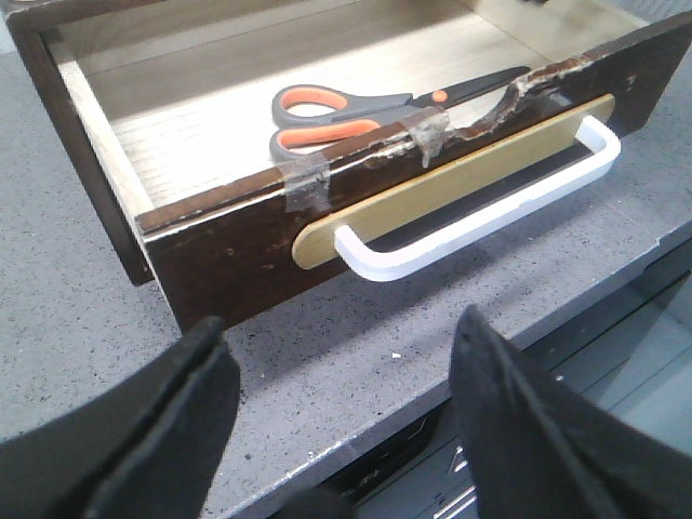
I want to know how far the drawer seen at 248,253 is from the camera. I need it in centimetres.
~21.7 centimetres

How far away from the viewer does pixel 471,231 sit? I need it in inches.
~9.3 inches

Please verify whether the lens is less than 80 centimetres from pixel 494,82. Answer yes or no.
yes

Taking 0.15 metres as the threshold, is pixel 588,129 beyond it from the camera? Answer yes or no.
yes

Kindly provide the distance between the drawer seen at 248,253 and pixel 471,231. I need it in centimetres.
~9.9 centimetres

